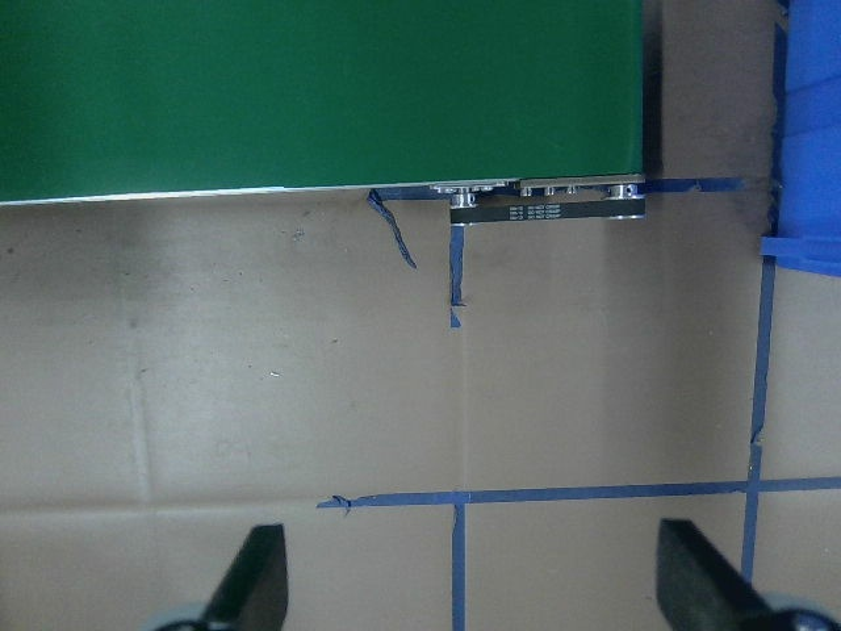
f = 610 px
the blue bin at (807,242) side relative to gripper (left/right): right
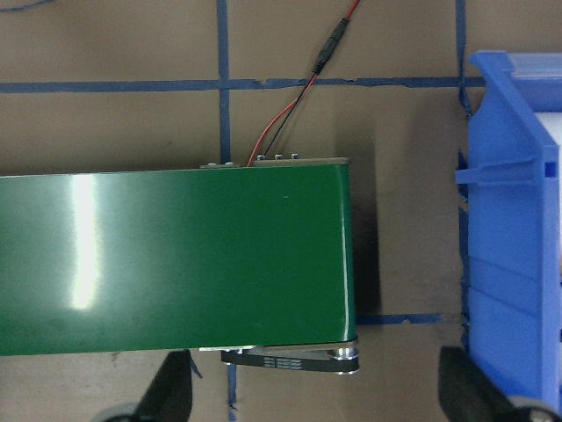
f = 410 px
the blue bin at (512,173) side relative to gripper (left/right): right
